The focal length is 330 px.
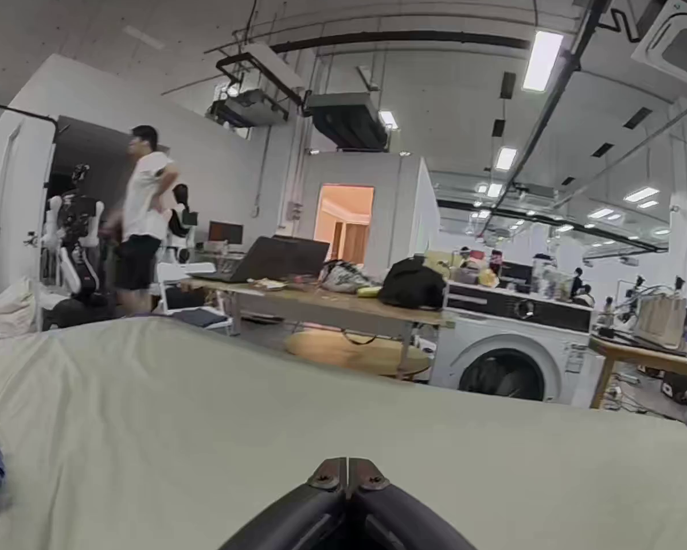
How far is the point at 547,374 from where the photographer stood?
1.024 meters

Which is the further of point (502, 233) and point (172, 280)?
point (502, 233)

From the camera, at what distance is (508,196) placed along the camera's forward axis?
738.9 cm

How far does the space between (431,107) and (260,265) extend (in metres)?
7.470

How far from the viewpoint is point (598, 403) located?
95.8 cm

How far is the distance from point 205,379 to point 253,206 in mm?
5960

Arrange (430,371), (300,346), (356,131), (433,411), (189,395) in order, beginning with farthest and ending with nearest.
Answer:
(356,131)
(300,346)
(430,371)
(433,411)
(189,395)

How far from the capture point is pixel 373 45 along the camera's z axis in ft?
17.537

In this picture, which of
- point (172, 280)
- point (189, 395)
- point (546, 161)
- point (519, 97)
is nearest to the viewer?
point (189, 395)

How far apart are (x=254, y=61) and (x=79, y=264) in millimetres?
3528

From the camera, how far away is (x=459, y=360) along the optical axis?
1129 mm

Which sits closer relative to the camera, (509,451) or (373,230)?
(509,451)

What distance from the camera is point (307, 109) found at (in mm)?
5246

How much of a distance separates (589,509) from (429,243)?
7298 mm

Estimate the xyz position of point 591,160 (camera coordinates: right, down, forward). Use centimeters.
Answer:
(622.1, -313.9, 646.8)

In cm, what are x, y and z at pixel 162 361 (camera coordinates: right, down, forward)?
(-44.3, 19.8, 69.6)

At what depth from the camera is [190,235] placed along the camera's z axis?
3.656 metres

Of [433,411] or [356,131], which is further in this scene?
[356,131]

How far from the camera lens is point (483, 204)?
7.527 m

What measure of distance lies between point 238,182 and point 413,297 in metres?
5.528

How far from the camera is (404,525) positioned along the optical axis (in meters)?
0.063

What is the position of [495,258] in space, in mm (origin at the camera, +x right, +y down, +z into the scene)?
(731, -94, 1468)

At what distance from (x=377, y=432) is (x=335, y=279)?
2.784 feet
